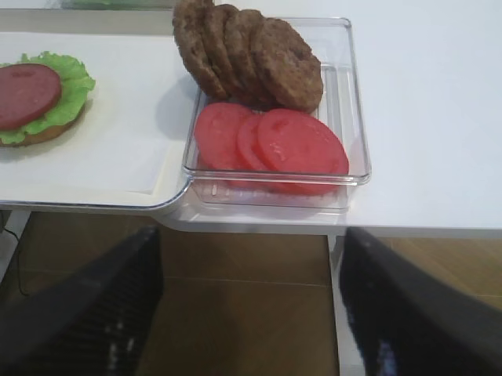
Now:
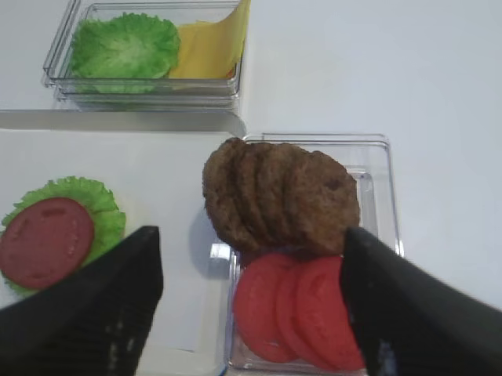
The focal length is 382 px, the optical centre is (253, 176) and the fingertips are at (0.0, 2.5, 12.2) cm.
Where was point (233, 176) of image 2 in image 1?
[202, 17]
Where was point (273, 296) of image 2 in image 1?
[235, 128]
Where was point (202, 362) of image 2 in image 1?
[161, 198]
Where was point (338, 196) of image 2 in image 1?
[302, 65]
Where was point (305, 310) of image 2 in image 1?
[267, 141]
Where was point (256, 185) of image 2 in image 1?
[224, 28]
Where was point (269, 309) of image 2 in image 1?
[230, 139]
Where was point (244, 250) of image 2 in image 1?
[208, 89]
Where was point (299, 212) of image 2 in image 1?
[263, 50]
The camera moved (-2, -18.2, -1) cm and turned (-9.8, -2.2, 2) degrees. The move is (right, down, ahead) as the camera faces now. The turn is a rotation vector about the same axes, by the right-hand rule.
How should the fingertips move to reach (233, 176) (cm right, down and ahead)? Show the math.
In image 1: (202, 17)
Lens distortion: small
With the camera's turn undone = (202, 17) rotated by (9.8, 2.2, -2) degrees = (206, -63)
Parallax in y = -63 - 176 = -239 px
Pixels from centre = -63 - 176 = -239 px
Depth = (focal length * move down - pixels from centre * move ahead) / parallax = (382 * (-18.2) - (-239) * (-1)) / (-239) = (-6952.4 - 239) / (-239) = -7191.4 / (-239) = 30.1 cm
Right of the camera = (x - centre x) * depth / focal length = (233 - 253) * 30.1 / 382 = -1.6 cm
Down from the camera = (y - centre y) * depth / focal length = (176 - 176) * 30.1 / 382 = 0.0 cm
Offset = (right, down, depth) - fingertips = (-1.6, 0.0, 30.1) - (0.0, 2.5, 12.2) = (-1.6, -2.5, 17.9) cm
If I closed now, would that point be between the fingertips? no
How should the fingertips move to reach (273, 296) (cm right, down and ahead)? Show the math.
In image 1: (235, 128)
Lens distortion: small
With the camera's turn undone = (235, 128) rotated by (9.8, 2.2, -2) degrees = (246, 60)
Parallax in y = 60 - 296 = -236 px
Pixels from centre = 60 - 176 = -116 px
Depth = (focal length * move down - pixels from centre * move ahead) / parallax = (382 * (-18.2) - (-116) * (-1)) / (-236) = (-6952.4 - 116) / (-236) = -7068.4 / (-236) = 30.0 cm
Right of the camera = (x - centre x) * depth / focal length = (273 - 253) * 30.0 / 382 = 1.6 cm
Down from the camera = (y - centre y) * depth / focal length = (296 - 176) * 30.0 / 382 = 9.4 cm
Offset = (right, down, depth) - fingertips = (1.6, 9.4, 30.0) - (0.0, 2.5, 12.2) = (1.6, 6.9, 17.8) cm
If I closed now, would that point be between the fingertips? no
